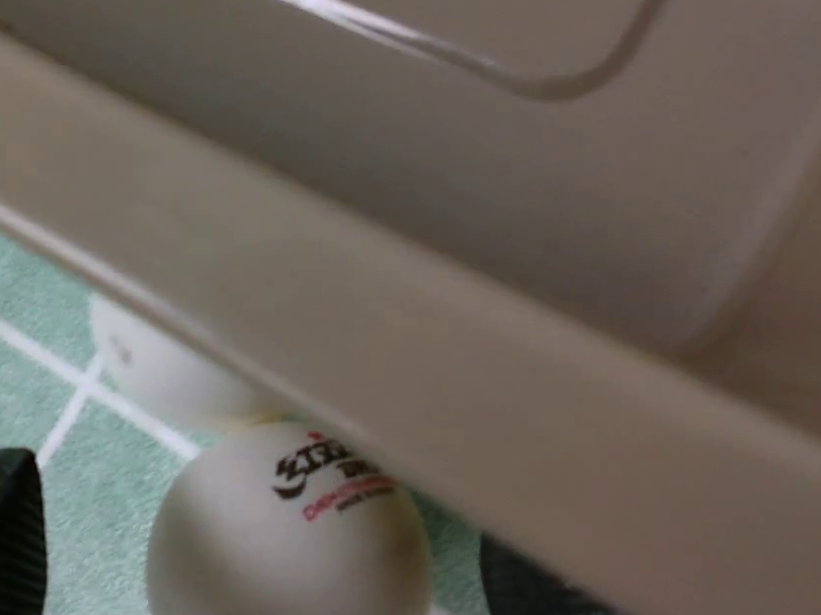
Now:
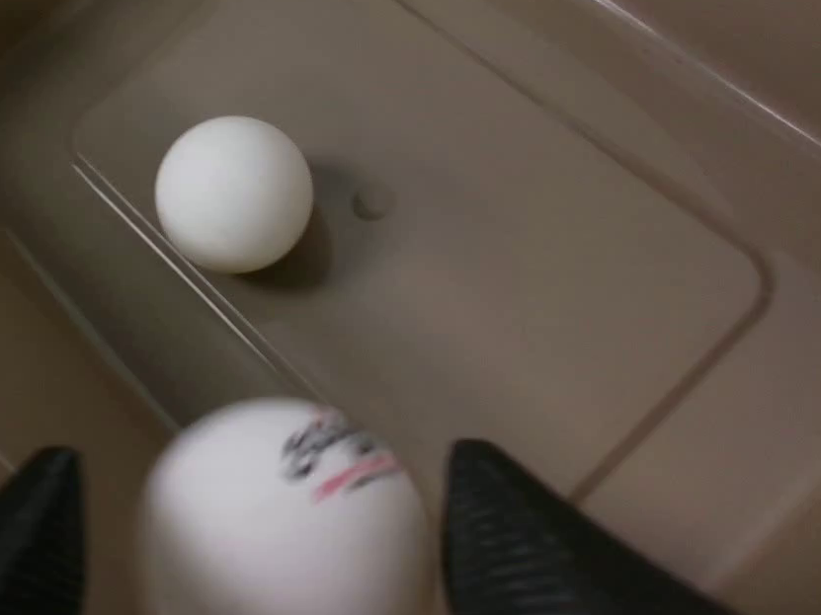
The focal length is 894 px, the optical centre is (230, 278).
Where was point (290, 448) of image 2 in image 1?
moved
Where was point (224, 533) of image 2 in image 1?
moved
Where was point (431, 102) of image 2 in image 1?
out of view
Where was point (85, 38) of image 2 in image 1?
out of view
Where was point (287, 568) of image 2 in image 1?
moved
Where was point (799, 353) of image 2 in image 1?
out of view
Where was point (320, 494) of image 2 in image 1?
moved
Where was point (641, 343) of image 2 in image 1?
out of view
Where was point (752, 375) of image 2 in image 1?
out of view
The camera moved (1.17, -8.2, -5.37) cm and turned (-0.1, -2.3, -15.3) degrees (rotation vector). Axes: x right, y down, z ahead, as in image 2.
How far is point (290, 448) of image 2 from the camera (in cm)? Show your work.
Match in image 1: it moved, so can't triangulate
Depth by eye: about 9.5 cm
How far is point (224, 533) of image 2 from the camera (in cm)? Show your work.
Match in image 1: it moved, so can't triangulate
Depth by eye: about 9.1 cm
